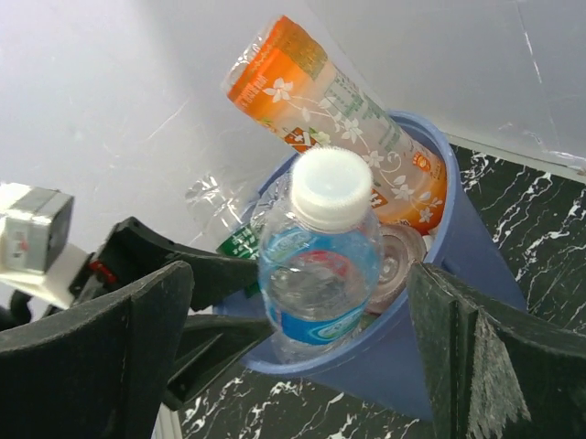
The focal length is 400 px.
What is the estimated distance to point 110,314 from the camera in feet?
0.310

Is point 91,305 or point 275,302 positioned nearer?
point 91,305

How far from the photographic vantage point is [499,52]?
448 millimetres

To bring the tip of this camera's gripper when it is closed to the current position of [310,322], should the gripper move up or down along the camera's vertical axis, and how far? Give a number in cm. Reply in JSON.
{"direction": "down", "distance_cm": 3.7}

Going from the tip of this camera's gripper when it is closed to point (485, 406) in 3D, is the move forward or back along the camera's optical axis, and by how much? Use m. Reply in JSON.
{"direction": "back", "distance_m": 0.070}

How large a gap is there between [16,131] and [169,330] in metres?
0.640

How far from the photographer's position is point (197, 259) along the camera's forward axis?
0.338m

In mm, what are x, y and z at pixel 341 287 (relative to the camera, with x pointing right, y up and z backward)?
(25, -35, -200)

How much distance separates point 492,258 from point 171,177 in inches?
22.73

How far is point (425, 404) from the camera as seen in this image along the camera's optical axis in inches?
14.20

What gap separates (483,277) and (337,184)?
0.196 metres

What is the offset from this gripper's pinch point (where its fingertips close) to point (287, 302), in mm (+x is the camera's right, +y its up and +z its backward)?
(-5, -25, -59)

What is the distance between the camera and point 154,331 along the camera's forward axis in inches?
4.64

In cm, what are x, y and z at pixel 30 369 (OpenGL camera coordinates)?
(-4.4, -2.5, -6.9)

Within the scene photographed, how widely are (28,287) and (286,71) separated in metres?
0.202

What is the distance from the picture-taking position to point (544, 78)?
0.428 m

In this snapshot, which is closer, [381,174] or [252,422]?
[381,174]

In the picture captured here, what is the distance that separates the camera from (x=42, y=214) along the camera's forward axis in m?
0.245

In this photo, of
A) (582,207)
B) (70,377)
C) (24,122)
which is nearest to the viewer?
(70,377)

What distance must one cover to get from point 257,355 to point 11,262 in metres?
0.170

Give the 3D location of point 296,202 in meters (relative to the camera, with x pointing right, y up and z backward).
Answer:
(0.002, 0.007, -0.170)

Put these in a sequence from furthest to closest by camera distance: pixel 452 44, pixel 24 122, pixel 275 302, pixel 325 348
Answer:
pixel 24 122 → pixel 452 44 → pixel 325 348 → pixel 275 302

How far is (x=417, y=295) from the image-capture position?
13.2 cm

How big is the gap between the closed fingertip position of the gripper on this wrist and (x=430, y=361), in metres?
0.056

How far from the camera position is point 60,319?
0.092 metres

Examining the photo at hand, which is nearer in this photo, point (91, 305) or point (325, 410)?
point (91, 305)

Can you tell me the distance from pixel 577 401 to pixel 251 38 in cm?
73.6
